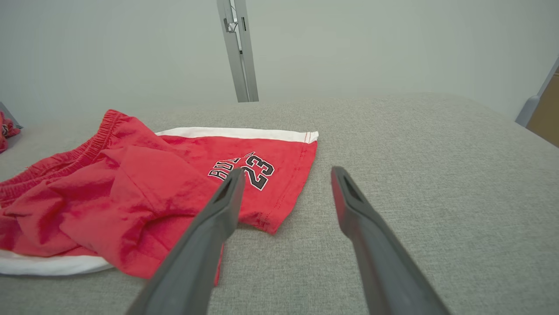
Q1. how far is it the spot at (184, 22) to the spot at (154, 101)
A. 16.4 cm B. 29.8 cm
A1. B

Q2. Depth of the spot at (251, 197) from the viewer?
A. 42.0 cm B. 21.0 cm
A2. B

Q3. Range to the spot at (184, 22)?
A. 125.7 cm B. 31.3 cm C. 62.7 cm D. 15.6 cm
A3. C

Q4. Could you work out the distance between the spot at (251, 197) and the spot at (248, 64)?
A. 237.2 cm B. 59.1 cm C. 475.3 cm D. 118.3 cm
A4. B

